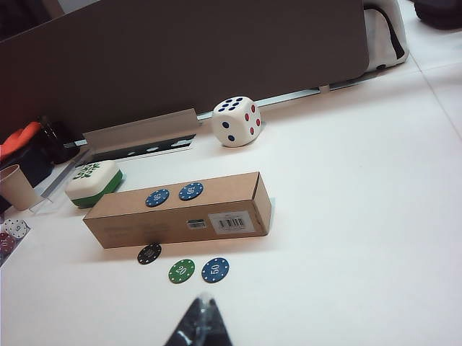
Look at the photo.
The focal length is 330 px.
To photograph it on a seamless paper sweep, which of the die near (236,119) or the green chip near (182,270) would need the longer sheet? the die
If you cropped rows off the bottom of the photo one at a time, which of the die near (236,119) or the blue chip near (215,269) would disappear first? the blue chip
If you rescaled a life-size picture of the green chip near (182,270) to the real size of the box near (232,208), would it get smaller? no
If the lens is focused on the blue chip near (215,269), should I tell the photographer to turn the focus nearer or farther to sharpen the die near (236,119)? farther
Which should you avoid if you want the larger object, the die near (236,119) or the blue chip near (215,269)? the blue chip
